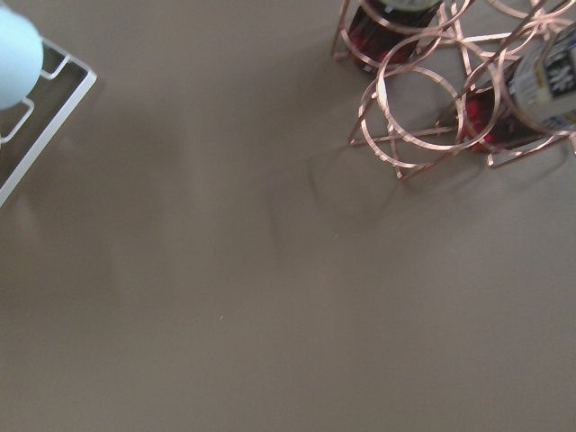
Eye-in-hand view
which of the spot at [220, 378] and the spot at [301, 59] does the camera see from farther away
The spot at [301, 59].
Please report the distance between the lens and the spot at [431, 193]. Roughly is fine. Say it as you would aloud.
Forty-two centimetres.
From the camera, how far is the spot at [544, 327]? Roughly is fine. Say it as you would aloud.
Forty-one centimetres.
the depth at the spot at [138, 14]? Roughly is fine. Say it as you would aloud.
Forty-three centimetres.
What distance separates the spot at [334, 311] from the camera? Roughly is fine. Say it as you would aloud.
Forty centimetres.
From the spot at [452, 65], how far is the spot at [301, 59]? Roughly is fine. Say it as you would aloud.
Sixteen centimetres.
Calculate the distance from the spot at [334, 311] to the spot at [544, 327]. Roughly is fine. Say it as you would aloud.
Twenty-one centimetres.
